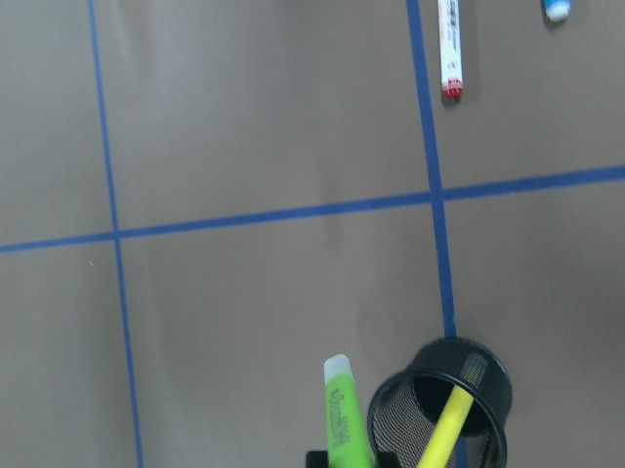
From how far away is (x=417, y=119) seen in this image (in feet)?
1.256

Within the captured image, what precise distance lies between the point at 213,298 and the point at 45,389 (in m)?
0.355

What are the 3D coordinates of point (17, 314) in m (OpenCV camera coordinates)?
(-0.447, 0.124, 0.678)

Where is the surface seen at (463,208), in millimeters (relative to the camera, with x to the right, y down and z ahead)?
(123, -20, 369)

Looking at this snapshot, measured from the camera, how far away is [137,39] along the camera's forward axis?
1.741 feet

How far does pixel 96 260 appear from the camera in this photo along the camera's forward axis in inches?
23.06

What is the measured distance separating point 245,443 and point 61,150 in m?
0.449

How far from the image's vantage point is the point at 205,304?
50.2 cm

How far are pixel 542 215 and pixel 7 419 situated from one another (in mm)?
810

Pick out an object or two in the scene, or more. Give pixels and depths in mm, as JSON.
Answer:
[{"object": "green pen", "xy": [344, 420], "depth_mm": 180}]

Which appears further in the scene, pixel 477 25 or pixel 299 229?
pixel 299 229

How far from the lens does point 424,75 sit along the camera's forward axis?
0.378m

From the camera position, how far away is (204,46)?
485 mm

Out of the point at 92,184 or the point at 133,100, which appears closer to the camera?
the point at 133,100

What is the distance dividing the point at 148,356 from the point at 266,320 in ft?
0.601

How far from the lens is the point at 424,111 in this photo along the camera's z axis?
380 millimetres

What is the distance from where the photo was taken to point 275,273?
0.456 metres

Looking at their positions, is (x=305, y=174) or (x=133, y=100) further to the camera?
(x=133, y=100)
